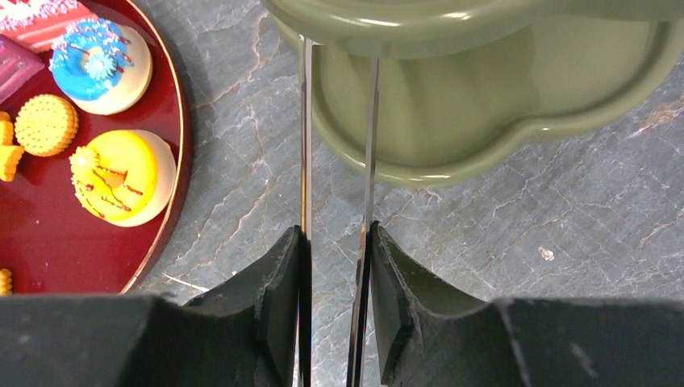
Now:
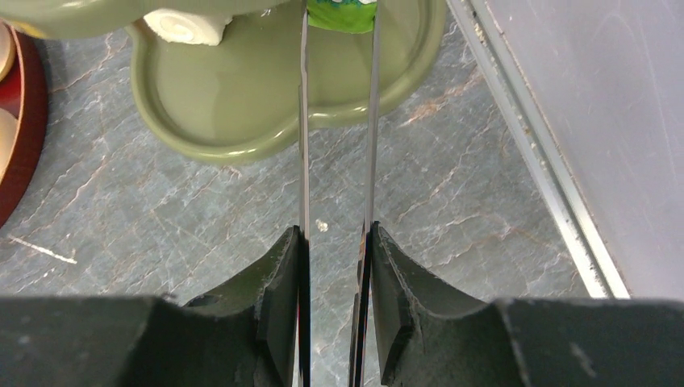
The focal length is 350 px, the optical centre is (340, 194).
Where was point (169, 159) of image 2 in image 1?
[349, 182]
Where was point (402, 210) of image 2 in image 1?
[643, 234]
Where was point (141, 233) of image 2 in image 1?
[324, 268]
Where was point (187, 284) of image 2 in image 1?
hidden
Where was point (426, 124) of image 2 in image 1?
[661, 133]
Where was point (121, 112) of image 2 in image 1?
[282, 129]
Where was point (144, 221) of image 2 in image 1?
[327, 254]
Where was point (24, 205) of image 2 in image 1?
[178, 240]
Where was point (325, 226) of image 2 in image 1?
[550, 254]
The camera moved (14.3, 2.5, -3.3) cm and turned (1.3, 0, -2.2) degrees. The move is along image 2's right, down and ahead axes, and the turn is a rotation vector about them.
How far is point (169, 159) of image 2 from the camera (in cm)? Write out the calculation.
Same point in image 1: (349, 182)
Lens distortion: small
Without the rotation = (349, 182) rotated by (-1.3, 0, 2.2) degrees = (349, 190)
Disparity in x = 349 - 169 = 180 px
Pixels from centre = 349 - 340 = 9 px
Depth = (focal length * move right - pixels from centre * move ahead) / disparity = (350 * 14.3 - 9 * (-3.3)) / 180 = (5005 - (-29.7)) / 180 = 5034.7 / 180 = 28.0 cm
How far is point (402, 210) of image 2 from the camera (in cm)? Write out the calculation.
Same point in image 1: (643, 234)
Lens distortion: small
Without the rotation = (643, 234) rotated by (-1.3, 0, 2.2) degrees = (642, 254)
Disparity in x = 642 - 402 = 240 px
Pixels from centre = 642 - 340 = 302 px
Depth = (focal length * move right - pixels from centre * move ahead) / disparity = (350 * 14.3 - 302 * (-3.3)) / 240 = (5005 - (-996.6)) / 240 = 6001.6 / 240 = 25.0 cm
